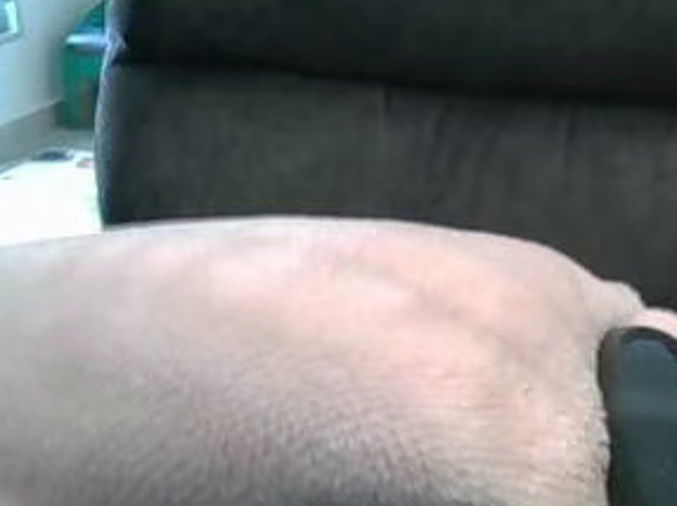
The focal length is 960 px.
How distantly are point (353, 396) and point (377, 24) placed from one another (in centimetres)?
76.3

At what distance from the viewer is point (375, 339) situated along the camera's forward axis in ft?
0.210

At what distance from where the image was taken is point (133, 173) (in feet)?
2.852

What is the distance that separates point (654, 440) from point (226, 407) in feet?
0.098

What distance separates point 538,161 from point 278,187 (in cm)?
22.1

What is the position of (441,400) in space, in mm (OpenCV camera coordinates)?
(7, 9, 60)

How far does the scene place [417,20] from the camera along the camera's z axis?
78.7 centimetres

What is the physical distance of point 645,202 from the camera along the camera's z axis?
76.3 centimetres

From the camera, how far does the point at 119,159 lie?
88.3cm

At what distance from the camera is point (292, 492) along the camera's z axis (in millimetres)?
62

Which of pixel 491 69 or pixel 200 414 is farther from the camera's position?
pixel 491 69

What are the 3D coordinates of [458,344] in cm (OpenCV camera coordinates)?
(0.8, 0.6, 6.4)

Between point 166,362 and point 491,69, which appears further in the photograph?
point 491,69

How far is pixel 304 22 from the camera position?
81.6 centimetres

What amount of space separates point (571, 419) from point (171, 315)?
30 millimetres

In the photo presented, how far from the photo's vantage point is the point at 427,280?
71 mm

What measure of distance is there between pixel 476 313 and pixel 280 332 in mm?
14

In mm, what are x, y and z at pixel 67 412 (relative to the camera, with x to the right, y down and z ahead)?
(-19, 11, 70)

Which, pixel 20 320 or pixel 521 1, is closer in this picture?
pixel 20 320

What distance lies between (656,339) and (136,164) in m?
0.814

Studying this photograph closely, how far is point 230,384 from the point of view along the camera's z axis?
6.4 centimetres
